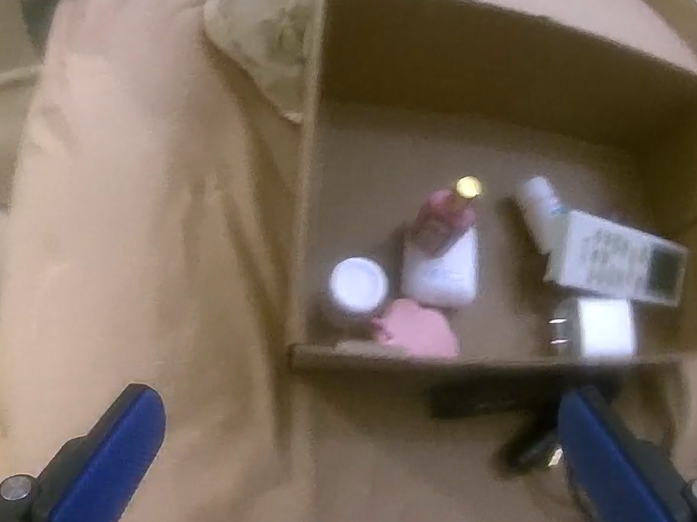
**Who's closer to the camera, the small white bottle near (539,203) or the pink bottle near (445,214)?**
Should be the pink bottle.

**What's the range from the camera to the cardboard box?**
I'd say 0.241m.

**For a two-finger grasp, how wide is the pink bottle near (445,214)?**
Around 0.026m, I'd say.

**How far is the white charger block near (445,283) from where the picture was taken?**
0.257m.

